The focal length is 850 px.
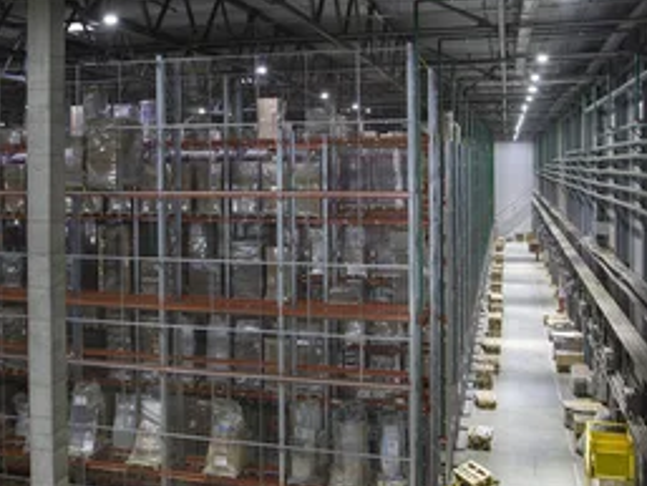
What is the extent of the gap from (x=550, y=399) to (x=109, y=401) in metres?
15.4

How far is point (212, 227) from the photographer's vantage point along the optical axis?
13434 mm

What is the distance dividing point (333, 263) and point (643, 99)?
7.50 m

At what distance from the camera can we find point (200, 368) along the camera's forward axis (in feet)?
41.3

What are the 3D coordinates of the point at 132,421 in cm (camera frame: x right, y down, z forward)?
(-298, 277, 1301)

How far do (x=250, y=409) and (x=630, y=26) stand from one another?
9.61 meters

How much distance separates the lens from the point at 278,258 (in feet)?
40.3

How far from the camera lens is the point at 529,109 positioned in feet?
119

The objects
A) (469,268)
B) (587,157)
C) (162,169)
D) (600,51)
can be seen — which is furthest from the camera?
(469,268)

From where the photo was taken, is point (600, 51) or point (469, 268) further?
point (469, 268)

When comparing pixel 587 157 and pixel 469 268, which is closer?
pixel 587 157

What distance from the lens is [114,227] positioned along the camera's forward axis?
13548 millimetres

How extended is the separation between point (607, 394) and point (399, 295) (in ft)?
26.8

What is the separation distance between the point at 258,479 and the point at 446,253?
23.0ft

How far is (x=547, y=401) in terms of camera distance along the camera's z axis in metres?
25.0

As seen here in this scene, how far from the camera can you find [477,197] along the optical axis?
3282 cm

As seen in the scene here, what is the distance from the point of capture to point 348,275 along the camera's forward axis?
13005 millimetres

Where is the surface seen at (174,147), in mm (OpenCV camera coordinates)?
(-2313, -1476, 13062)

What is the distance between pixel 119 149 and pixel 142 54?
8.15 m

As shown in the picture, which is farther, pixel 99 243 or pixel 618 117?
pixel 618 117

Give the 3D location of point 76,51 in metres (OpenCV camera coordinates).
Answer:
(-5.65, -4.36, 19.12)

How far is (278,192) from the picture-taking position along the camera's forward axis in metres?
11.7

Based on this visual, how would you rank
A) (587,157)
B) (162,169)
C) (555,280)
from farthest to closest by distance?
(555,280) > (587,157) > (162,169)
